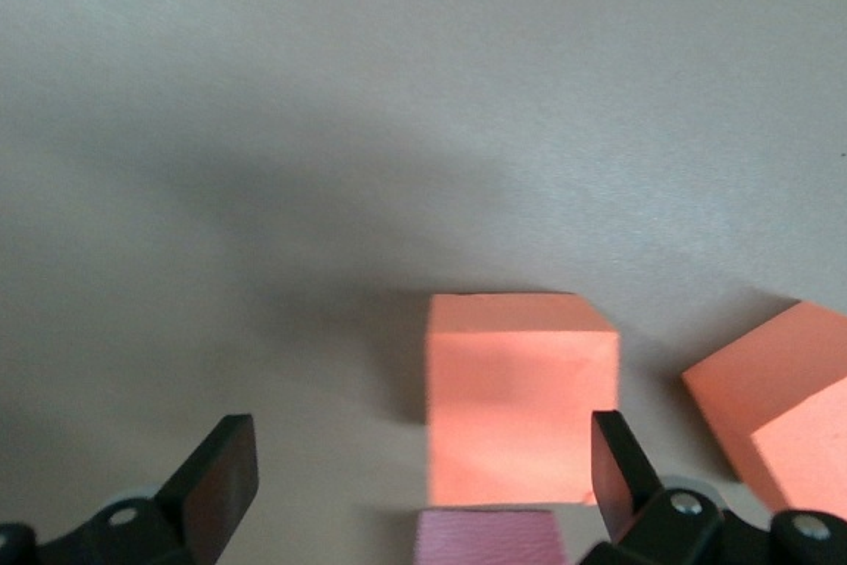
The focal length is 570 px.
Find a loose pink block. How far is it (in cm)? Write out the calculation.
Pixel: (488, 536)
Endpoints: (416, 537), (560, 537)
Size in the image = 560 − 416 = 144 px
Actual size ≈ 5.9 cm
Depth = focal length × actual size ÷ size in the image = 570 × 5.9 ÷ 144 = 23.4 cm
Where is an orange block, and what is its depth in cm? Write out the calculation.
Pixel: (516, 390)
Endpoints: (427, 399), (618, 399)
Size in the image = 618 − 427 = 191 px
Actual size ≈ 6.2 cm
Depth = focal length × actual size ÷ size in the image = 570 × 6.2 ÷ 191 = 18.5 cm
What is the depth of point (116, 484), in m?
0.245
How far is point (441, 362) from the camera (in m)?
0.184
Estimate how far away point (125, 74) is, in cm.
23.4
